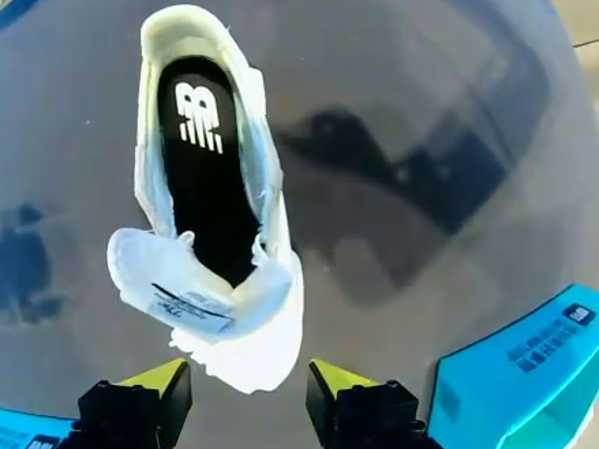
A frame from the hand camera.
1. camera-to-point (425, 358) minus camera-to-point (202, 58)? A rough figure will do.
Roughly 122 millimetres.
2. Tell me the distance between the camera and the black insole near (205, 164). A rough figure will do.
200 millimetres from the camera.
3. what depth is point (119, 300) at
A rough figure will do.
233 millimetres from the camera.
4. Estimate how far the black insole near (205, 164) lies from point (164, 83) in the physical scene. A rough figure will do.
About 69 millimetres.
